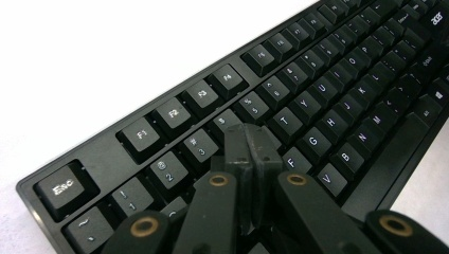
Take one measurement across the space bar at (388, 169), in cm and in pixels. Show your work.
True size ≈ 1.5 cm
Endpoints: (377, 161), (397, 175)
Apparent size = √((397 − 377)² + (175 − 161)²) = 24 px
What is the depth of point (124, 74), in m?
0.15
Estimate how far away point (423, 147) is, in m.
0.15
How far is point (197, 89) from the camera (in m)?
0.12
